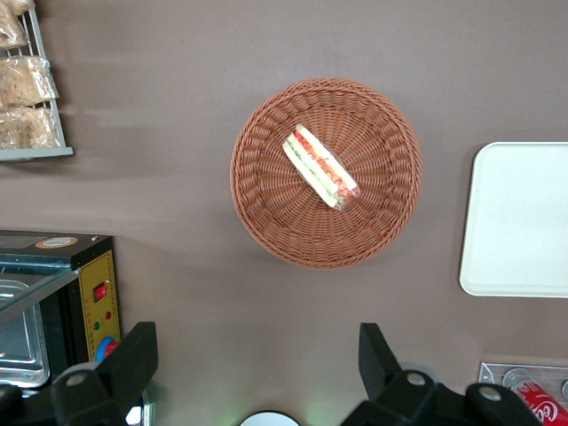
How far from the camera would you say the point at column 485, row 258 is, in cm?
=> about 59.2 centimetres
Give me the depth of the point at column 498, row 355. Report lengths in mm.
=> about 634 millimetres
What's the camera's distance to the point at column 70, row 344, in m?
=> about 0.541 metres
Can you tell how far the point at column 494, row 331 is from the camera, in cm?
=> about 62.3 centimetres
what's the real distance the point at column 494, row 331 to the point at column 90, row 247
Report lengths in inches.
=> about 28.5 inches
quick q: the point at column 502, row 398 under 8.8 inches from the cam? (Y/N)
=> Y
